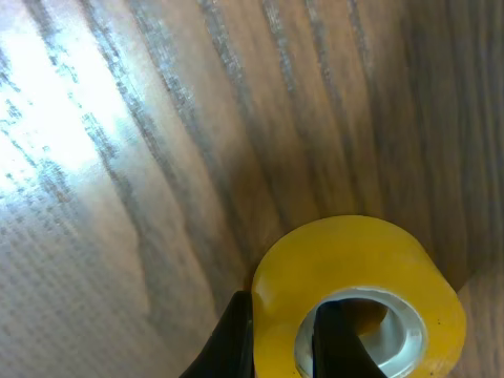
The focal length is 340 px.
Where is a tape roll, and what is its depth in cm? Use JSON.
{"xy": [348, 257], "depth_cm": 8.4}
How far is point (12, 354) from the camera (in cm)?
9.8
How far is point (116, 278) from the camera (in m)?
0.092
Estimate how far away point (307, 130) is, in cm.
8.1
